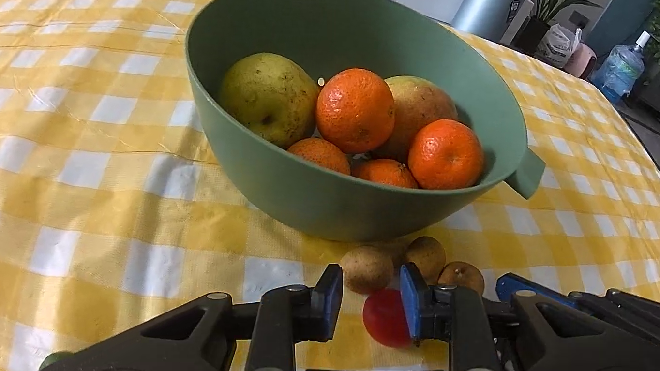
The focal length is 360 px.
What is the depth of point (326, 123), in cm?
18.2
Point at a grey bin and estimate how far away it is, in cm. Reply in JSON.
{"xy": [487, 10], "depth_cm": 138.5}
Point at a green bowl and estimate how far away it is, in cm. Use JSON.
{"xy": [329, 27], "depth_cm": 25.1}
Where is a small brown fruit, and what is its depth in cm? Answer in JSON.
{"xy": [367, 268], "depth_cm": 17.1}
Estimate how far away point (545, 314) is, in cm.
8.4
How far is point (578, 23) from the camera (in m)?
1.969
